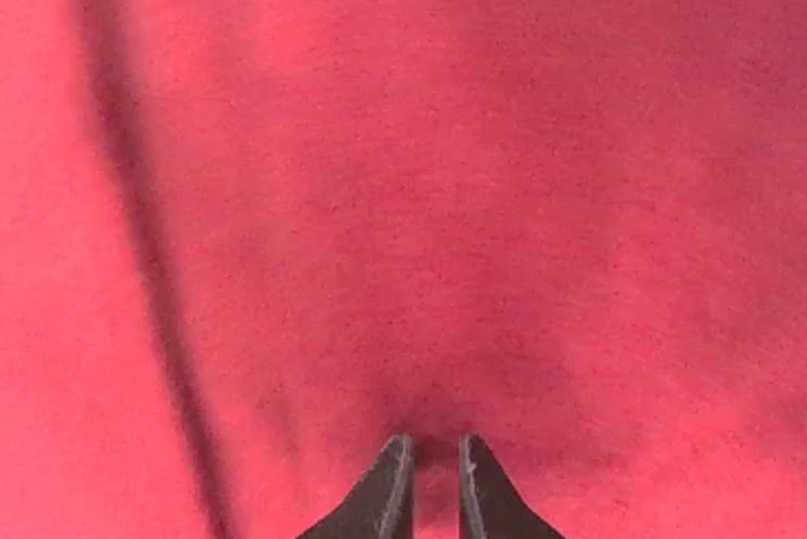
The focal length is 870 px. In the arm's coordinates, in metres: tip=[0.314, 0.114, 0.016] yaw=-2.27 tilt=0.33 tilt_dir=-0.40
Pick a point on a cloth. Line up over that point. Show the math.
Cloth: pixel (573, 131)
Going straight down, the gripper lands at: (434, 448)
Error right in the image: about 0.019 m
Error up in the image: about 0.057 m
Image right, in the arm's axes = (cos(yaw), sin(yaw)) = (cos(-2.27), sin(-2.27)) = (-0.644, -0.765)
Image up, in the arm's axes = (-sin(yaw), cos(yaw)) = (0.765, -0.644)
Move = error right * image right + error up * image up = 0.019 * (-0.644, -0.765) + 0.057 * (0.765, -0.644) = (0.031, -0.051) m
New position = tip + move = (0.314, 0.114) + (0.031, -0.051) = (0.345, 0.063) m
Length of the move = sqrt(0.031^2 + (-0.051)^2) = 0.060 m
Lined up already (within 0.02 m)? 0.060 >= 0.02, so no
